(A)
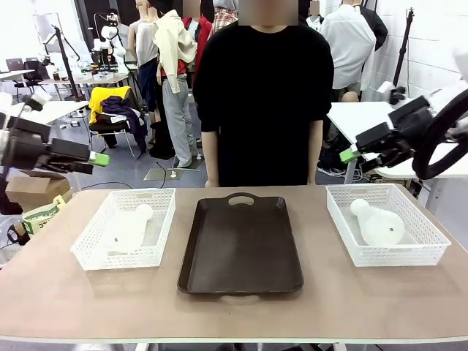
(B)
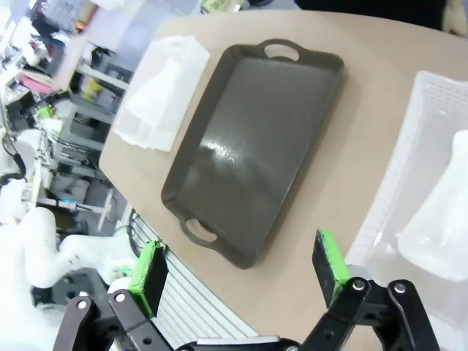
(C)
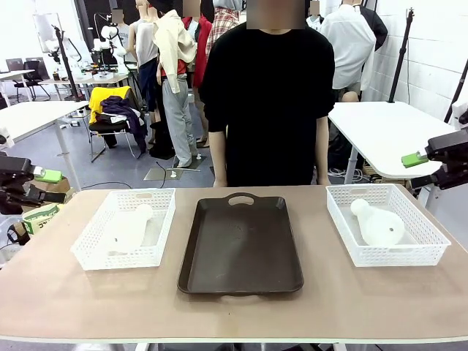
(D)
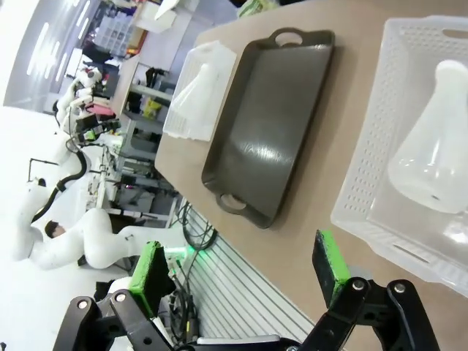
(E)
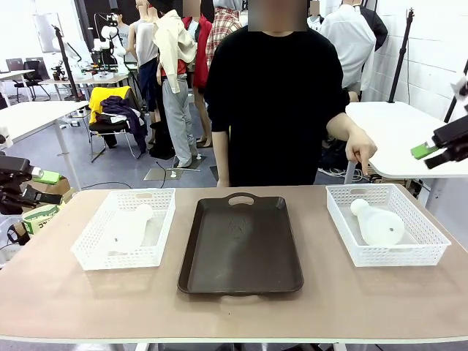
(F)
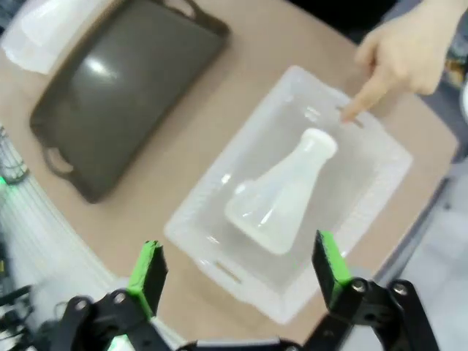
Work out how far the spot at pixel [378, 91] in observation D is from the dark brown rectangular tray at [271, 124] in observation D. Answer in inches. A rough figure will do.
11

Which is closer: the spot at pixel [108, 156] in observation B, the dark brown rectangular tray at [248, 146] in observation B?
dark brown rectangular tray at [248, 146] in observation B

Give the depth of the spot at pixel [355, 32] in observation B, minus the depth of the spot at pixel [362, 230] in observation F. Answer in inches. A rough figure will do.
3

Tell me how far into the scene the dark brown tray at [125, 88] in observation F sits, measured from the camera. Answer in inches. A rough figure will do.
17

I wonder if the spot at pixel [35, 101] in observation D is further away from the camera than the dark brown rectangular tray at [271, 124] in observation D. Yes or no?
Yes.

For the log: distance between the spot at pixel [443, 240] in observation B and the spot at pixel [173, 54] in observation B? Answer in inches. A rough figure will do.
31

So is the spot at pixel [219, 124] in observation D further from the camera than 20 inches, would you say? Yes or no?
Yes.

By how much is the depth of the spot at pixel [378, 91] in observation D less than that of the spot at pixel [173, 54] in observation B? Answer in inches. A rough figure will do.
17

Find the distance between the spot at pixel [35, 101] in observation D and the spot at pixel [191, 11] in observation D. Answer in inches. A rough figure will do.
121

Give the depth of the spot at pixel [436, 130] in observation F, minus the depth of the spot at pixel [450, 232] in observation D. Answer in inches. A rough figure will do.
5

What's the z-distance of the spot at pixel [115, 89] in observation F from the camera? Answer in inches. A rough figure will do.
18

